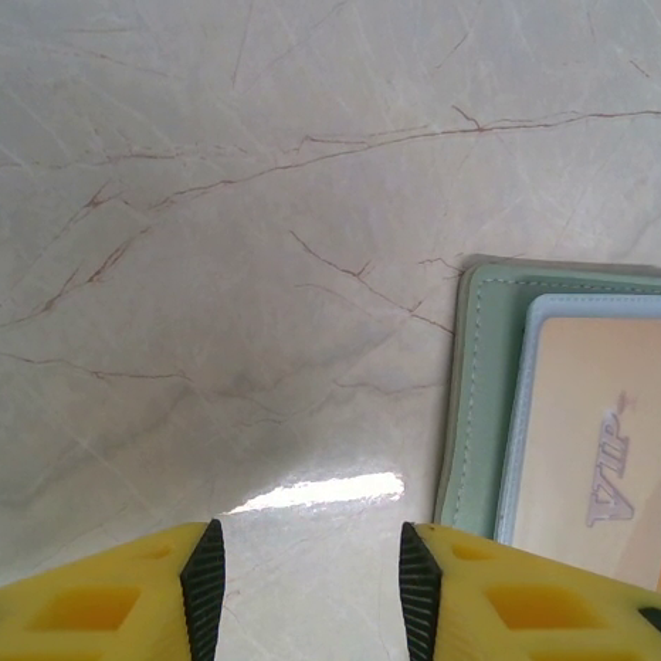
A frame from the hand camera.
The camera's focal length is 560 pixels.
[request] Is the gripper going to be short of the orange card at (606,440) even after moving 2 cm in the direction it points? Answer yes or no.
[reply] Yes
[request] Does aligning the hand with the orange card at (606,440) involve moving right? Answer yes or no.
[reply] Yes
